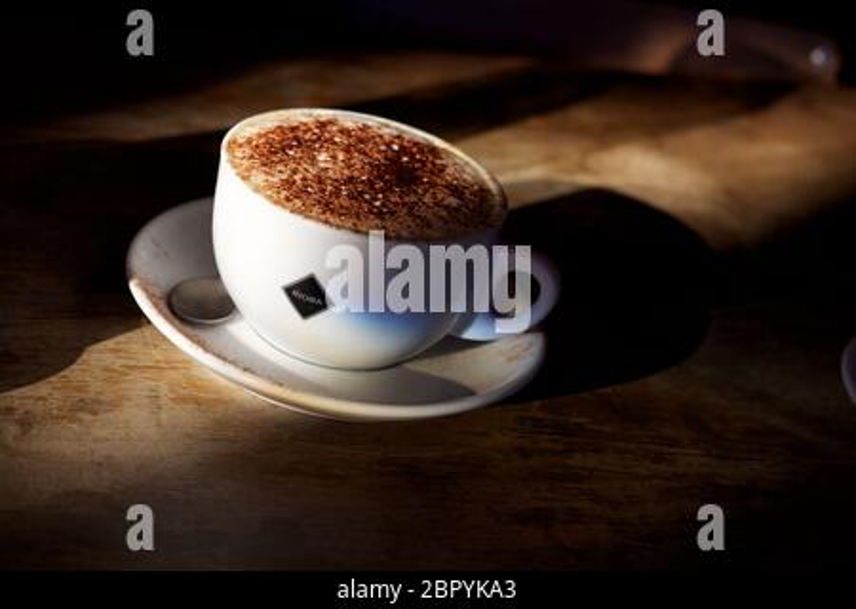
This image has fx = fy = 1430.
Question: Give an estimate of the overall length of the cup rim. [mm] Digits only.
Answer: 106

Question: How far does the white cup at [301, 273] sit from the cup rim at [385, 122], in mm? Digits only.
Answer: 101

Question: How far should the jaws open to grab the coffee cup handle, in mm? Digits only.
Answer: 26

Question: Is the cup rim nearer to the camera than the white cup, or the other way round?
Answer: white cup

